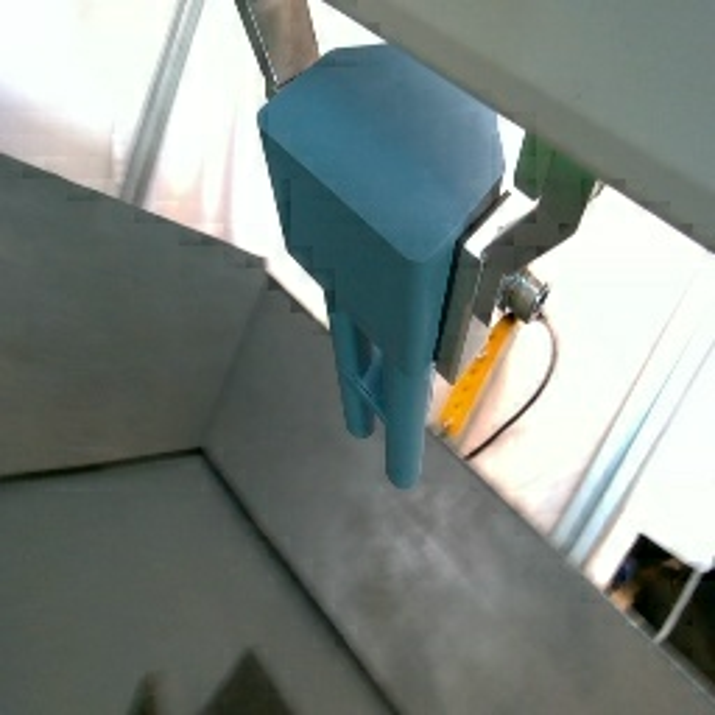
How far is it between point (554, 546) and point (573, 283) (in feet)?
0.813

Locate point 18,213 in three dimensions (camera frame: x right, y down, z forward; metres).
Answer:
(-0.285, -0.095, 0.373)

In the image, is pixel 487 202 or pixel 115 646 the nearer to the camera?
pixel 487 202

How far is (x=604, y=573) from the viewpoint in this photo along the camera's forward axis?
1.601 feet

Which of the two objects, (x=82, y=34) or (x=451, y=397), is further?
(x=82, y=34)

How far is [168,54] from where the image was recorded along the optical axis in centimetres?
90.6

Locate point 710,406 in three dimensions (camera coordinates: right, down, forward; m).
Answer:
(0.385, 0.037, 0.461)

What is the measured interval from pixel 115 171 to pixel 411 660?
0.944 meters

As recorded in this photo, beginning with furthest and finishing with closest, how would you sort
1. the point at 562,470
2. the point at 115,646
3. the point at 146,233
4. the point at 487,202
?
the point at 562,470
the point at 146,233
the point at 115,646
the point at 487,202

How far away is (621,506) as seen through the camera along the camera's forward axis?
1.589ft

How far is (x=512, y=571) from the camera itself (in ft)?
1.464

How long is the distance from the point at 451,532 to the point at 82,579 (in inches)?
13.38

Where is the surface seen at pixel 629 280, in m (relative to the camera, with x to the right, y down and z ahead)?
(0.339, -0.072, 0.523)

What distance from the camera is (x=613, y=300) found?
52.9 centimetres

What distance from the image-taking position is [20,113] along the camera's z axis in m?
0.772

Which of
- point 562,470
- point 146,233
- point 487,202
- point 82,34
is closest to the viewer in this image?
point 487,202

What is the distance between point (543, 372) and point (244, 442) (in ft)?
1.249

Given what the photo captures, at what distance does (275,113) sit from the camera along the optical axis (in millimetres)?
122

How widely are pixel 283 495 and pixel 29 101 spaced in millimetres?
741

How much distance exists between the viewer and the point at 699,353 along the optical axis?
0.469m

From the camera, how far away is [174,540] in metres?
0.403

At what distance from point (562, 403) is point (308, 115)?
0.517 m
